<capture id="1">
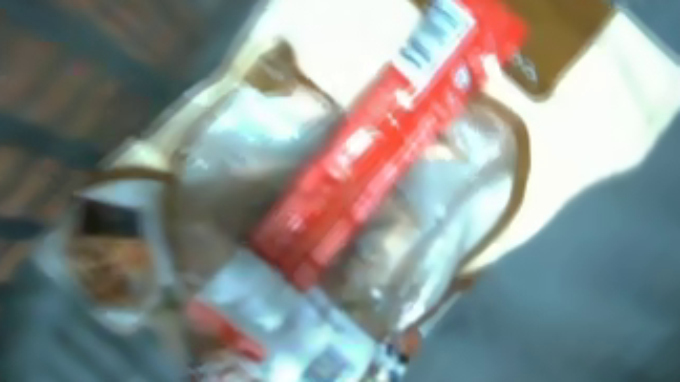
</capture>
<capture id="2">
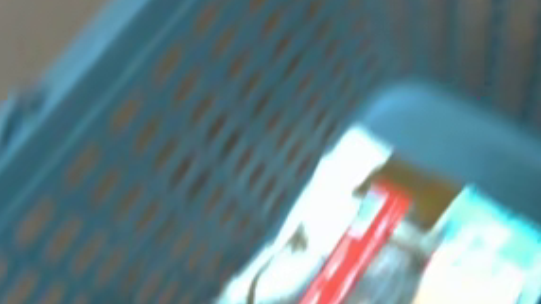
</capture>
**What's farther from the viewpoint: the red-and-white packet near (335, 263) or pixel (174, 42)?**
the red-and-white packet near (335, 263)

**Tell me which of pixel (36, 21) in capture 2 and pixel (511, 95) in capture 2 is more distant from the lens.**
pixel (36, 21) in capture 2

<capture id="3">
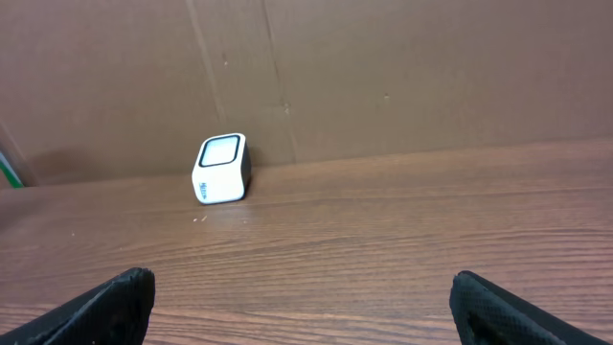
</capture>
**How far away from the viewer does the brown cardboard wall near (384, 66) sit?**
approximately 541 mm

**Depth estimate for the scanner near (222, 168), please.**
approximately 532 mm

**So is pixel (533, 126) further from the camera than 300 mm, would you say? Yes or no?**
yes

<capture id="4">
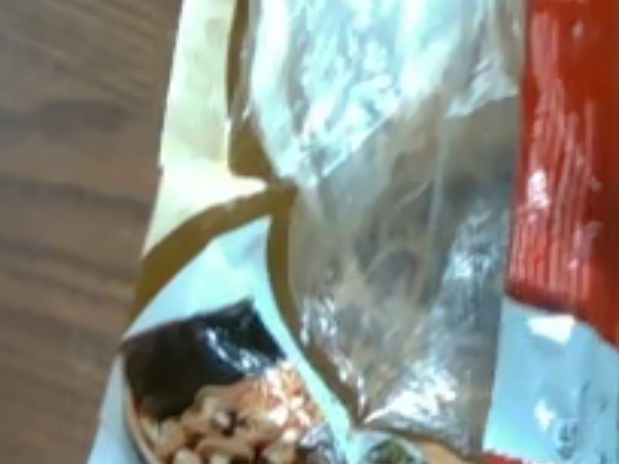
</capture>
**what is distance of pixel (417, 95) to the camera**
approximately 132 mm

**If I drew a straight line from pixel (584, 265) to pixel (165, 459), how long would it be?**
approximately 82 mm

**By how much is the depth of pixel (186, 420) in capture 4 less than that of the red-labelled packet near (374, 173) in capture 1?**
75 mm

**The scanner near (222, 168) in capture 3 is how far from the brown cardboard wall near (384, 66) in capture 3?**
approximately 331 mm

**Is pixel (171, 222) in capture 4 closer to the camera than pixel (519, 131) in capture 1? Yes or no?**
yes

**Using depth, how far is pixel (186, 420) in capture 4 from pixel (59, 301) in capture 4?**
approximately 76 mm

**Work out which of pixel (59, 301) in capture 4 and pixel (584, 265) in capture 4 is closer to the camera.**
pixel (584, 265) in capture 4

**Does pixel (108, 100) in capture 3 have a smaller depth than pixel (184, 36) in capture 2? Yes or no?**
no

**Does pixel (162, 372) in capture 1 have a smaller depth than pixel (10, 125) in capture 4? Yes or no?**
no

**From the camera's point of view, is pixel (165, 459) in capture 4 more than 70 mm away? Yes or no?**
yes

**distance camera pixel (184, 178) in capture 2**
approximately 404 mm

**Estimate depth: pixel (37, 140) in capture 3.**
approximately 795 mm

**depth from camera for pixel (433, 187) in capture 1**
approximately 251 mm

